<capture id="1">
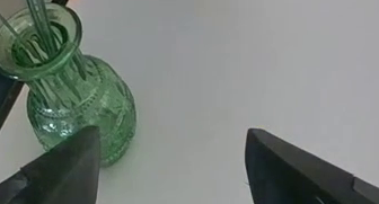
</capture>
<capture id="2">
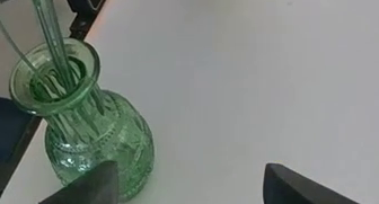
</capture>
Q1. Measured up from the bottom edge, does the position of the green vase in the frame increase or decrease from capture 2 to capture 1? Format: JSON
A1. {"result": "increase"}

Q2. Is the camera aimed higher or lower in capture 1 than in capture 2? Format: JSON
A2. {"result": "lower"}

